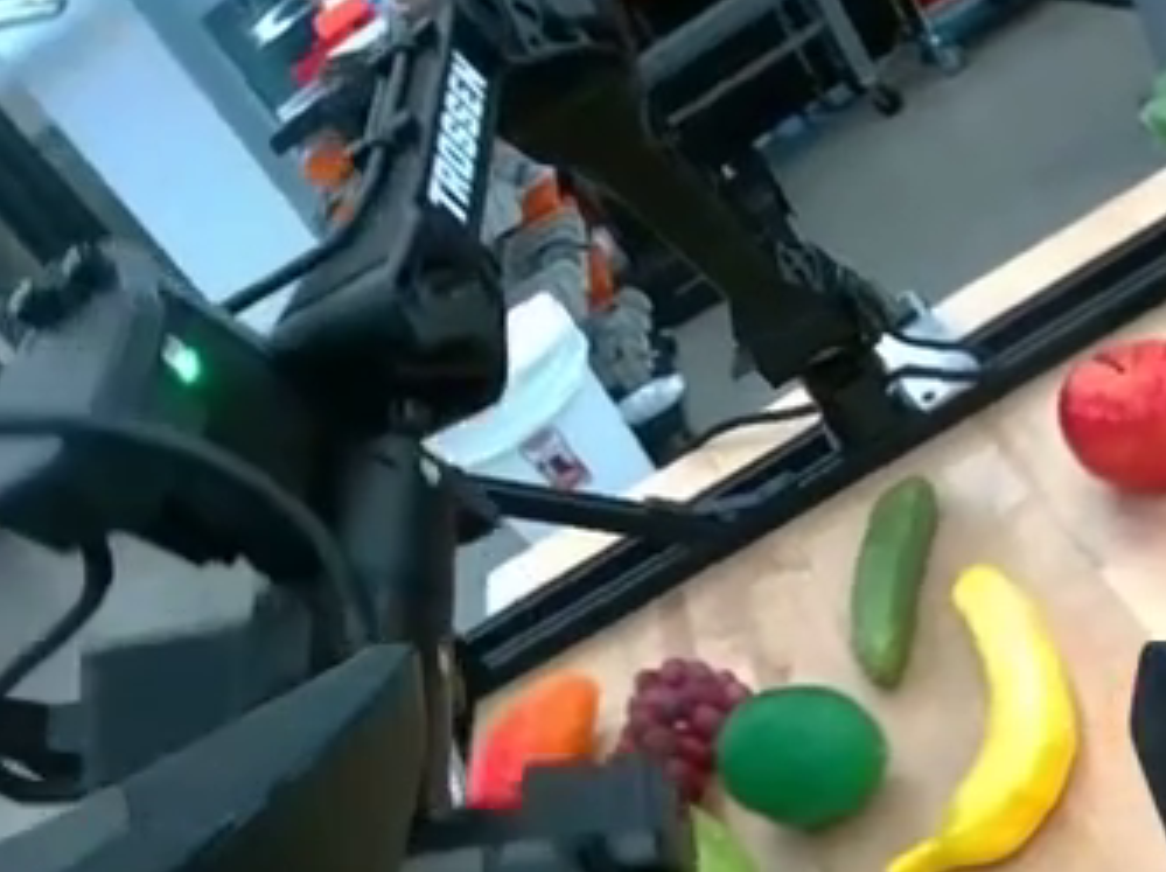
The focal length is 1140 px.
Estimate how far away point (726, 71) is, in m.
4.29
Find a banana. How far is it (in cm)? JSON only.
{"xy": [1017, 782], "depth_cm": 48.6}
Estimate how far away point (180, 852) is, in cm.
6.5
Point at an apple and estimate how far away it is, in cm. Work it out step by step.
Pixel: (1139, 386)
Edges: (1136, 341), (1136, 492)
Apparent size = 492 - 341 = 151 px
Actual size ~ 8.0 cm
Depth = focal length * actual size / apparent size = 1140 * 8.0 / 151 = 60.4 cm
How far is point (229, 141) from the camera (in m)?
4.96
